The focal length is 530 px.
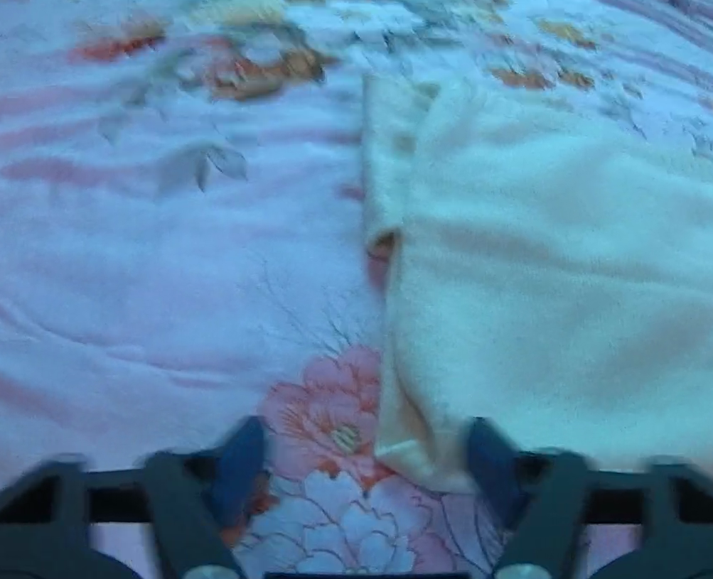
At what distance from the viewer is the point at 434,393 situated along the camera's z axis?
0.605 ft

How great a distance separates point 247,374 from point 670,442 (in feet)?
0.555

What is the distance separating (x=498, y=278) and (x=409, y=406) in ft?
0.241

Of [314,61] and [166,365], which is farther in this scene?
[314,61]

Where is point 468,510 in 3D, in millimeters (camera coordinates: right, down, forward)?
(37, 73, 162)

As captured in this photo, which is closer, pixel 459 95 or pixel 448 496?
pixel 448 496

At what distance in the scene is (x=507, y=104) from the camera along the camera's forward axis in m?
0.334

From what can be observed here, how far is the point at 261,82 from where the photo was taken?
357 millimetres

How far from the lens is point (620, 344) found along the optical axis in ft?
0.681

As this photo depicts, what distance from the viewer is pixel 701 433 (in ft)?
0.591

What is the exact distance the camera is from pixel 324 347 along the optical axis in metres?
0.207

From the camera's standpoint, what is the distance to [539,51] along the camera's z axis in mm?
456

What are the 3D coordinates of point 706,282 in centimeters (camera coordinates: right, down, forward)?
(18.3, -0.5, 23.5)

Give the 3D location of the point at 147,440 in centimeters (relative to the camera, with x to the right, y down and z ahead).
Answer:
(-7.4, 5.3, 17.2)

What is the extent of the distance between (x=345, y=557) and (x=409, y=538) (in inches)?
0.83

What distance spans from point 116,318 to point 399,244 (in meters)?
0.127

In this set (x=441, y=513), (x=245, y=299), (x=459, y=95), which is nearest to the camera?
(x=441, y=513)

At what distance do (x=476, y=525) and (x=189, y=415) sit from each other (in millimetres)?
107

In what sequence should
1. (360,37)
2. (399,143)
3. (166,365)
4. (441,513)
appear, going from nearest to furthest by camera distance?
(441,513)
(166,365)
(399,143)
(360,37)

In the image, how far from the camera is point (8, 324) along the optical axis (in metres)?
0.202

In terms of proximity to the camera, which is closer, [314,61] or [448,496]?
[448,496]

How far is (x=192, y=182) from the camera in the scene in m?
0.277

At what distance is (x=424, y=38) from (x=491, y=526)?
40.8 centimetres
